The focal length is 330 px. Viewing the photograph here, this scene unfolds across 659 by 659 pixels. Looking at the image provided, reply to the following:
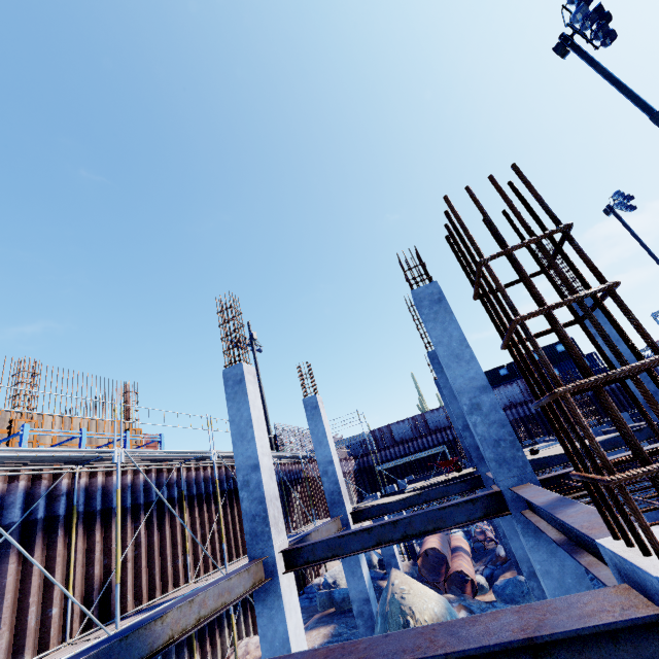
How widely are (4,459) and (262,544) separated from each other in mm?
6074

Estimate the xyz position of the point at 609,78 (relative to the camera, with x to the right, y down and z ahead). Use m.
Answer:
(10.61, -9.52, 12.51)

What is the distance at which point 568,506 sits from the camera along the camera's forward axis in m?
3.27

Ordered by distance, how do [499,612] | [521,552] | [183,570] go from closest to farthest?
[499,612] < [521,552] < [183,570]

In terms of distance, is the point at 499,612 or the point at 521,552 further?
the point at 521,552

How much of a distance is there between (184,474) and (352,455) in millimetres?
27571

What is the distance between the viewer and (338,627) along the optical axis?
37.7 ft

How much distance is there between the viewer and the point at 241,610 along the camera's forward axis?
1287 cm

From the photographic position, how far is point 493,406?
6.04 metres

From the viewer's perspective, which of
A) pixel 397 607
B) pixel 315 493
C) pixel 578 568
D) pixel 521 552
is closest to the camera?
pixel 578 568

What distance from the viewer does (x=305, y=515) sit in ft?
68.0

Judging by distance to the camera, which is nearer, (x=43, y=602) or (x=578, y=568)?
(x=578, y=568)

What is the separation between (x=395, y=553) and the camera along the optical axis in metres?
14.4

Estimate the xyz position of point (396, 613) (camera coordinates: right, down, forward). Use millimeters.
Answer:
(1364, 5737, 6664)

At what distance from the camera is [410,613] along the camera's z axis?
6594 millimetres

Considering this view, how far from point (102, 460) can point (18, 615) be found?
11.2 ft

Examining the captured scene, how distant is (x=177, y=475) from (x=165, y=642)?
31.1 ft

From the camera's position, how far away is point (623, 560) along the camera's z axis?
148 cm

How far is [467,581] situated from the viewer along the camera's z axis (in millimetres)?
15383

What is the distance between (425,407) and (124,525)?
42399 millimetres

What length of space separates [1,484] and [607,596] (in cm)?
1119

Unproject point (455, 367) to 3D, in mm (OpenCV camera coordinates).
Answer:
(2485, 741, 6492)

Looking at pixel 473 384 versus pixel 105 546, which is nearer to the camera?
pixel 473 384
